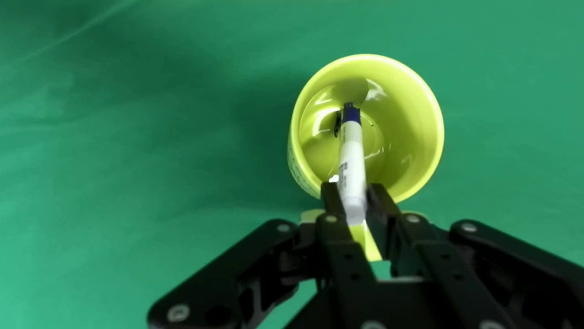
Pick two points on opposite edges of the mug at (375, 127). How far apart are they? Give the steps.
Actual size: about 8.5 cm
Endpoints: (290, 122), (443, 132)
Size in pixels = sqrt((443 - 290)^2 + (132 - 122)^2) = 153 px
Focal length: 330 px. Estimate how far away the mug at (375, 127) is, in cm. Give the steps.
Distance from the camera = focal length * actual size / size in pixels = 330 * 8.5 / 153 = 18.3 cm
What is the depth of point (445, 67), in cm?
29.1
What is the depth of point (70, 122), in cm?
26.9
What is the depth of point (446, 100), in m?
0.288
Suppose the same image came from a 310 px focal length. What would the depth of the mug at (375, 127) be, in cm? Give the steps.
Distance from the camera = focal length * actual size / size in pixels = 310 * 8.5 / 153 = 17.2 cm
